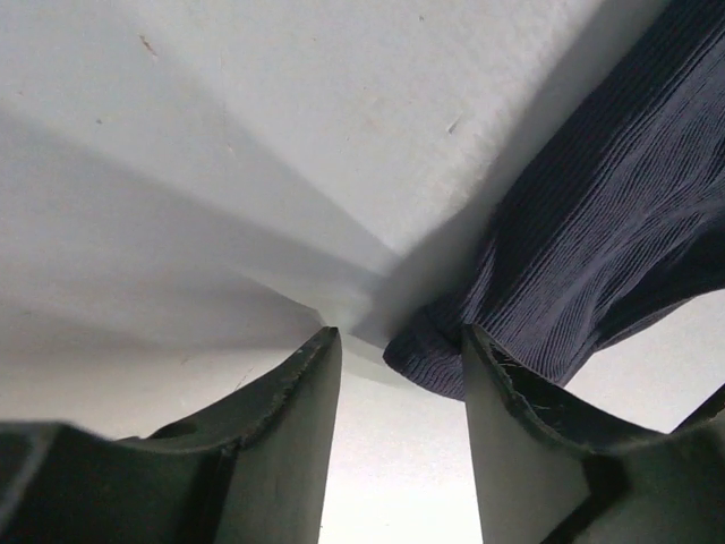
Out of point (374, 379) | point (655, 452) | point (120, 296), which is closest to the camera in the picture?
point (655, 452)

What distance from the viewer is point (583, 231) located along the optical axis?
0.142 metres

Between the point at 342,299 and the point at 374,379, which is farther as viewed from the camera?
the point at 374,379

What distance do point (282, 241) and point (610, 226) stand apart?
0.330ft

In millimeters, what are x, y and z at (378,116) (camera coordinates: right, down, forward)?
(4, -37, 117)

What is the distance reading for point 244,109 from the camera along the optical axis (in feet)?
0.347

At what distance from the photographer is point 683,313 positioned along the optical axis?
23.0 centimetres

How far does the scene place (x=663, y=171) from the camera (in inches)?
5.64

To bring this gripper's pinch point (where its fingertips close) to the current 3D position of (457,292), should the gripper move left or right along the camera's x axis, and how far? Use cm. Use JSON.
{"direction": "right", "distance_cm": 1.9}

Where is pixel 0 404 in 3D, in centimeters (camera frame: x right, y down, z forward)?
(-8.8, 3.2, 12.5)

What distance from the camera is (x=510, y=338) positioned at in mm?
162

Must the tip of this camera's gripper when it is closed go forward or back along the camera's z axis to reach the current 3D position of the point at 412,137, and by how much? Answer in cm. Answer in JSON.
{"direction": "back", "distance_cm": 2.5}

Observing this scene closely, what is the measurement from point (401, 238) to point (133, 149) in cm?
7.1

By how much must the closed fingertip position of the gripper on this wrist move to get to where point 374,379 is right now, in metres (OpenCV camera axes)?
(-0.007, 0.018, 0.022)

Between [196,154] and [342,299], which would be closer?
[196,154]

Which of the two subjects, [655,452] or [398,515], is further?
[398,515]

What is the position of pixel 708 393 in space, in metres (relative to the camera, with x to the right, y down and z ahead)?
(0.234, 0.082, 0.308)

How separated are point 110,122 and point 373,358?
4.04 inches

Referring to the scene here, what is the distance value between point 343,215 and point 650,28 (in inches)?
3.81

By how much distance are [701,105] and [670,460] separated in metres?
0.142

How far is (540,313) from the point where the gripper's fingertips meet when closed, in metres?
0.052

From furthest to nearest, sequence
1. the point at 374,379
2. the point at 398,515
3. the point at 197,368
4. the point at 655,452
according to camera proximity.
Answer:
1. the point at 398,515
2. the point at 374,379
3. the point at 197,368
4. the point at 655,452

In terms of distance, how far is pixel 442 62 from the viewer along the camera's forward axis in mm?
115

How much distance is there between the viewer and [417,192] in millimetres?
133

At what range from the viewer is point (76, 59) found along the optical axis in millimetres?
91

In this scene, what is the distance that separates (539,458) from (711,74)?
12.9 cm

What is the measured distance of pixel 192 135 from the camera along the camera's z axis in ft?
0.345
